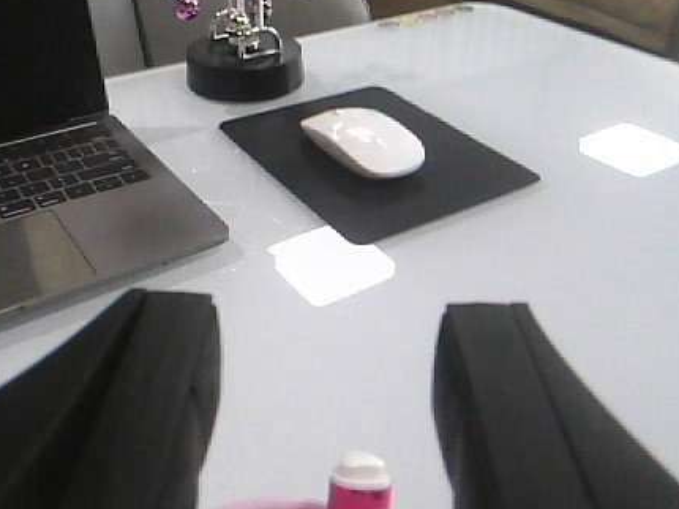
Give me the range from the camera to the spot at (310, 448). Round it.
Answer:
roughly 36 centimetres
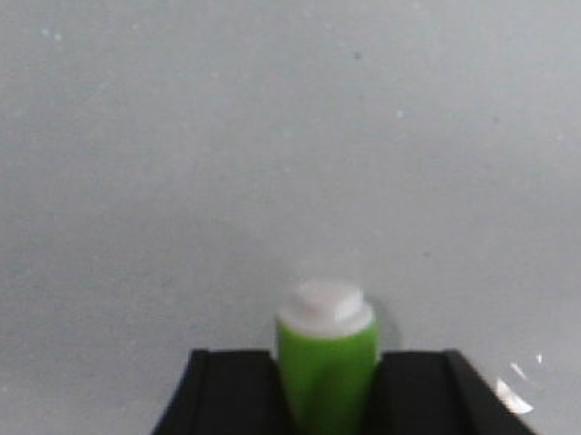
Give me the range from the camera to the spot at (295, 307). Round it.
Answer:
roughly 11 centimetres
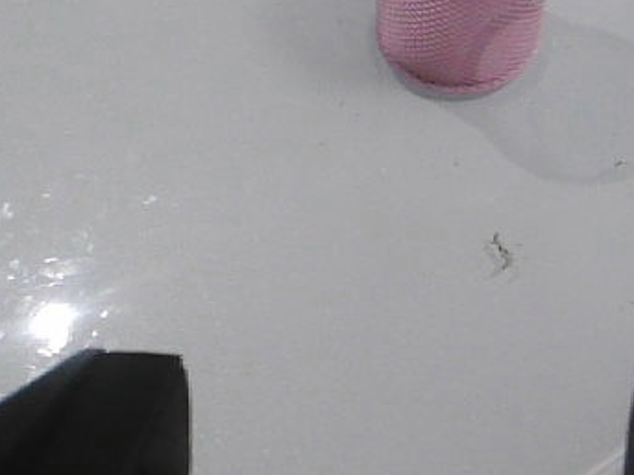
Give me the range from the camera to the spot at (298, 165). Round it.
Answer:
roughly 41 centimetres
